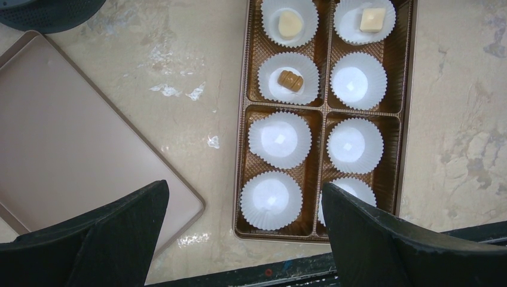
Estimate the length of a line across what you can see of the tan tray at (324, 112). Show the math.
Real span ≈ 20.0 cm
Edge pixels: (240, 113), (405, 124)
Span in pixels = √((405 − 240)² + (124 − 113)²) = 165 px
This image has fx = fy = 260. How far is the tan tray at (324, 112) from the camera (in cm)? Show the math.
Distance = focal length × real span ÷ span in pixels = 260 × 20.0 ÷ 165 = 31.5 cm
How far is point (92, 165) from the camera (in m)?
0.345
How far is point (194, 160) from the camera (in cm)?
35.1
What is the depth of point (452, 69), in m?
0.361
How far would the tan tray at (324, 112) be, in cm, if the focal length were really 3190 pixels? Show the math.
Distance = focal length × real span ÷ span in pixels = 3190 × 20.0 ÷ 165 = 386.7 cm
